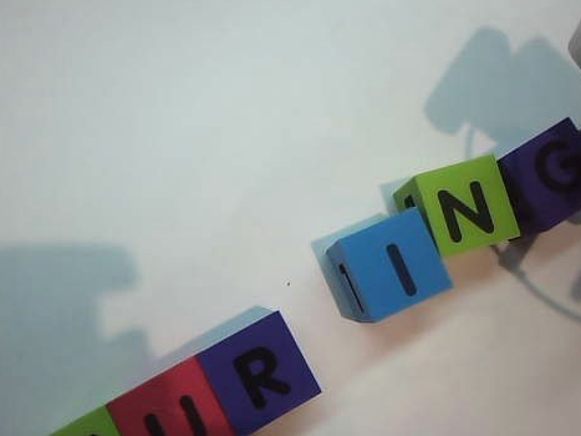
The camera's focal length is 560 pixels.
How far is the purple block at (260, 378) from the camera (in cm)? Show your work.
True size ≈ 4.9 cm
Endpoints: (235, 333), (280, 415)
Size in pixels = √((280 − 235)² + (415 − 333)²) = 94 px
Depth = focal length × true size ÷ size in pixels = 560 × 4.9 ÷ 94 = 29.2 cm
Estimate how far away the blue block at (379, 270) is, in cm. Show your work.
True size ≈ 6.0 cm
Endpoints: (342, 287), (434, 246)
Size in pixels = √((434 − 342)² + (287 − 246)²) = 101 px
Depth = focal length × true size ÷ size in pixels = 560 × 6.0 ÷ 101 = 33.3 cm
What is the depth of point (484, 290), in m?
0.370
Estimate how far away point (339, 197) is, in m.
0.370
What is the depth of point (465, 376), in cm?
36.1
